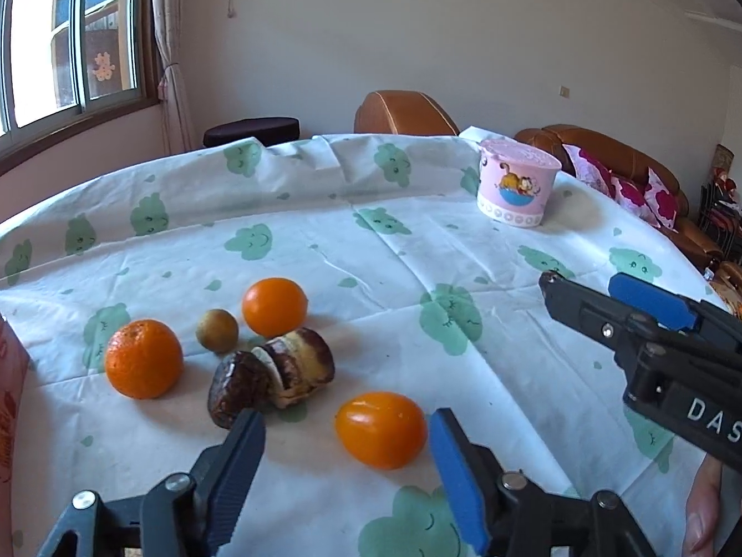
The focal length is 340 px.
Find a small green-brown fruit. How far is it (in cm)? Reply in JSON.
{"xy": [217, 328], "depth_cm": 18.6}
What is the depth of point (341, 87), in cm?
193.4
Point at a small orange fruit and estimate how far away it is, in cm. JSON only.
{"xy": [380, 436], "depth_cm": 13.1}
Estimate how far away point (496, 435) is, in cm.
15.7
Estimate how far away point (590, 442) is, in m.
0.148
